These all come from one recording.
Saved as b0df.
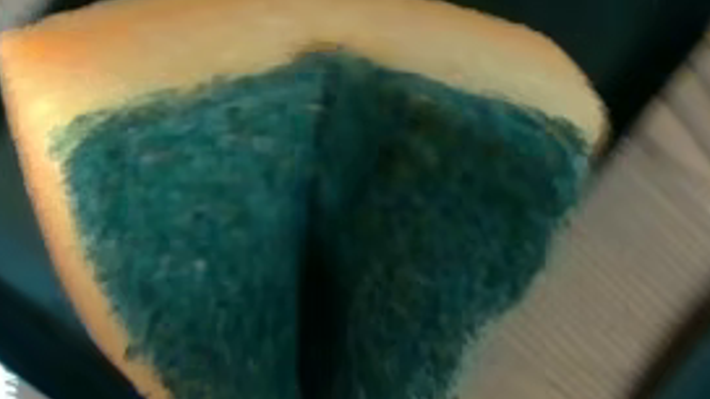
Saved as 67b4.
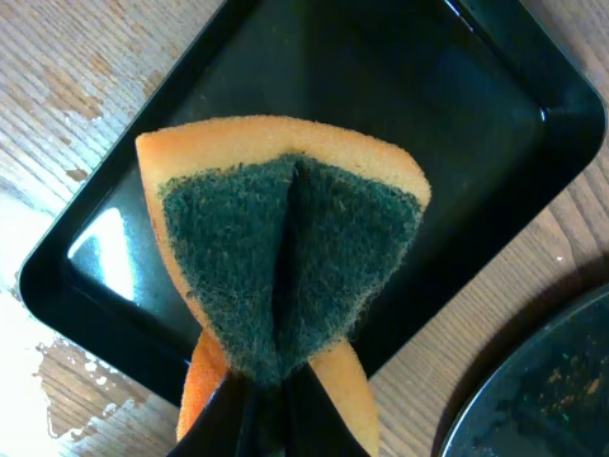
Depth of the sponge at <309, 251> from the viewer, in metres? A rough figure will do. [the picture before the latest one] It's roughly 0.07 meters from the lens.
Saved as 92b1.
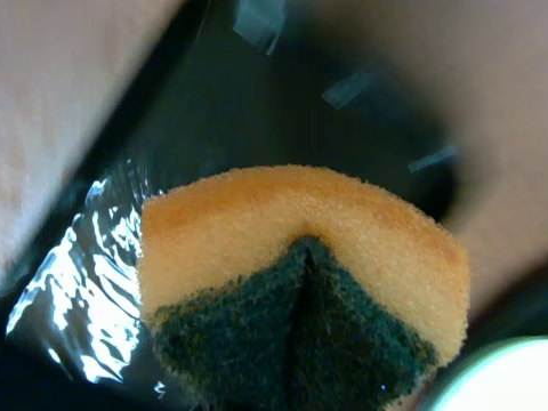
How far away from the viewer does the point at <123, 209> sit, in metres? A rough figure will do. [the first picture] 0.07 meters or so.
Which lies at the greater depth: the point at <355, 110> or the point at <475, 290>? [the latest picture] The point at <475, 290> is the farther one.
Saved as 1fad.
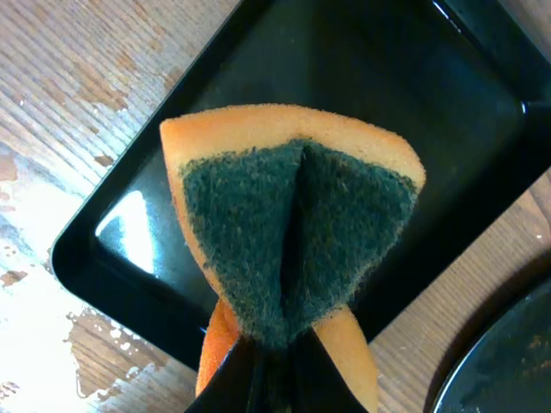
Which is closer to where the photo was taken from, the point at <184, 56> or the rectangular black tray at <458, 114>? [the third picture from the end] The point at <184, 56> is nearer.
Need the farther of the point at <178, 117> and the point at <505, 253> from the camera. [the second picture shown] The point at <505, 253> sits farther back.
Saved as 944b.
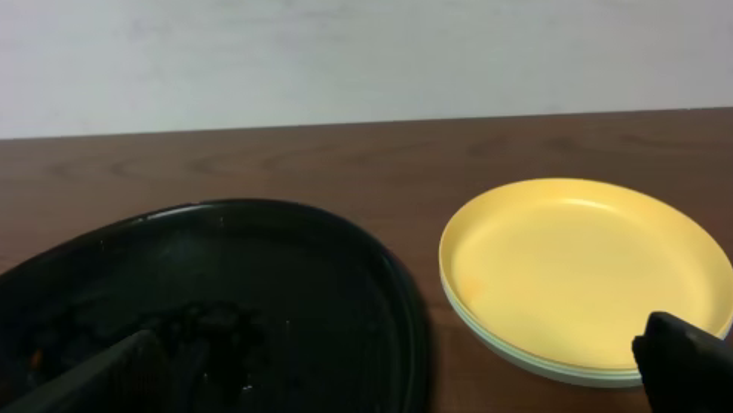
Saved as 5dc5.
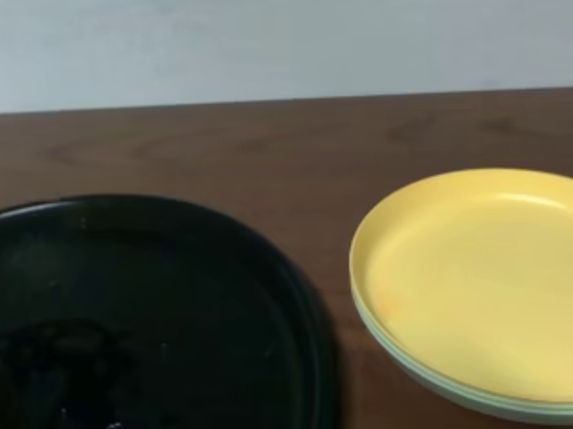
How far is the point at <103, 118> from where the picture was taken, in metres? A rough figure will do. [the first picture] It's about 0.06 meters away.
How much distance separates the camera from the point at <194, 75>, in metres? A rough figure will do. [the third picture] 0.20 meters.
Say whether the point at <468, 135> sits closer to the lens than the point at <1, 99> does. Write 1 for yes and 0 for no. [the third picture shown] 0
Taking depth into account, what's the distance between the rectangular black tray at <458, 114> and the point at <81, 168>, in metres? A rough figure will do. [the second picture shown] About 0.22 meters apart.
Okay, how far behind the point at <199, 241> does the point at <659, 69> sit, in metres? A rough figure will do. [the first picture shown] About 0.27 meters further away.
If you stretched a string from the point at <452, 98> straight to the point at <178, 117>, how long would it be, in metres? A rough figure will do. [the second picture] 0.16 meters or so.
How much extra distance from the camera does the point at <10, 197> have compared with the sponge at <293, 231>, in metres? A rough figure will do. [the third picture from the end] My estimate is 0.16 meters.
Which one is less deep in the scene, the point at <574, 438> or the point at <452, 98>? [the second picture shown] That's the point at <452, 98>.
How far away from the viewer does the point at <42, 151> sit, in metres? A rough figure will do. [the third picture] Looks like 0.20 meters.
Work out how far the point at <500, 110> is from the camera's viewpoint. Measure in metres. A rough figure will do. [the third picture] Around 0.22 meters.
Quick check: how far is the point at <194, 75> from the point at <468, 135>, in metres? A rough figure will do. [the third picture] I'd say 0.17 meters.
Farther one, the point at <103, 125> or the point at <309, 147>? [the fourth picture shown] That's the point at <103, 125>.
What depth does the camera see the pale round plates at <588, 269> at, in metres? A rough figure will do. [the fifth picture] The pale round plates at <588, 269> sits about 0.34 meters away.
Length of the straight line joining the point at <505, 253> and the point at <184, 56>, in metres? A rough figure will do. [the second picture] Roughly 0.23 meters.
